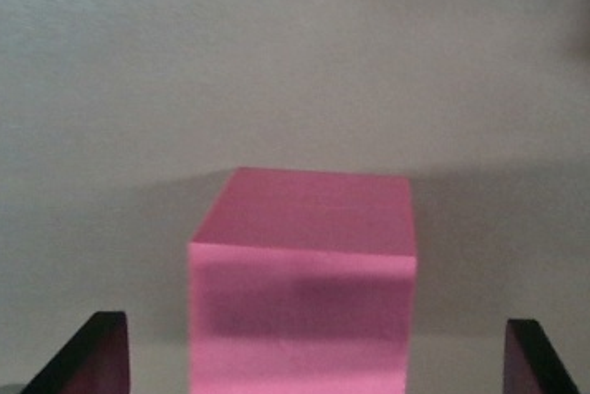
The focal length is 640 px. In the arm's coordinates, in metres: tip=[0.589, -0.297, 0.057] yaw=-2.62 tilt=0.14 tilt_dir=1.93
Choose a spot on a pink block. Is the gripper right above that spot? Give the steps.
Pink block: pixel (303, 255)
Going straight down, the gripper lands at: (318, 335)
Gap right in the image ≈ -0.003 m
Gap up in the image ≈ 0.023 m
Image right, in the arm's axes = (cos(yaw), sin(yaw)) = (cos(-2.62), sin(-2.62)) = (-0.867, -0.498)
Image up, in the arm's axes = (-sin(yaw), cos(yaw)) = (0.498, -0.867)
Move = gap right × image right + gap up × image up = -0.003 × (-0.867, -0.498) + 0.023 × (0.498, -0.867) = (0.014, -0.018) m
New position = tip + move = (0.589, -0.297) + (0.014, -0.018) = (0.603, -0.315) m
Distance to move = √(0.014² + (-0.018)²) = 0.023 m
Lined up (within 0.02 m)? 0.023 ≥ 0.02, so no
